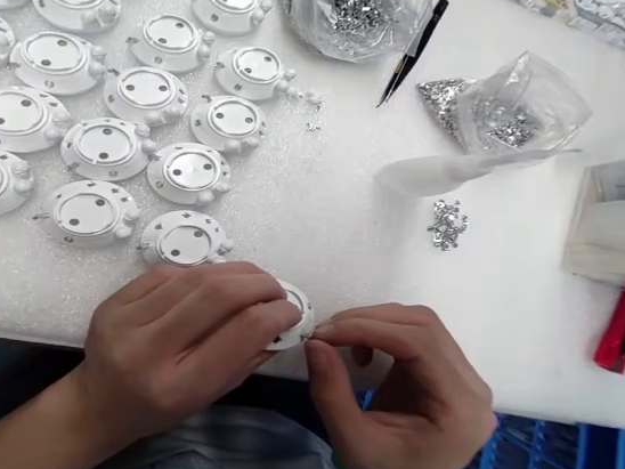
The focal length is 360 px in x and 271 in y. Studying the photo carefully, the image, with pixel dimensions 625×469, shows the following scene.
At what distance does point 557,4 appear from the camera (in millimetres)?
303

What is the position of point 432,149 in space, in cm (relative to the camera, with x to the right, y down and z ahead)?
(7.8, -7.7, 25.6)

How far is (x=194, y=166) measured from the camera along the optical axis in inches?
6.76

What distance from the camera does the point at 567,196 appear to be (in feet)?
1.007

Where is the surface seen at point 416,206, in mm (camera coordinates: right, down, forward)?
(64, -25, 249)

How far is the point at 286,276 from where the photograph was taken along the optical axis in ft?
0.700

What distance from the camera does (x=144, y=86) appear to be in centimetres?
15.9

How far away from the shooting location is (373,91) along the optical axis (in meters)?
0.237

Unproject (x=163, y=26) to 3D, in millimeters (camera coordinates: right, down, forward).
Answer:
(-77, -144, 161)

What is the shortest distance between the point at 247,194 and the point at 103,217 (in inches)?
3.12

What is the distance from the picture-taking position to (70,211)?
0.488ft

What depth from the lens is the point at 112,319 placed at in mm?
145

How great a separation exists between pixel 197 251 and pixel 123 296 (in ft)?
0.139

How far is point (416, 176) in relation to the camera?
20.8 centimetres

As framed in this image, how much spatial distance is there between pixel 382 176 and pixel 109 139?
163 mm
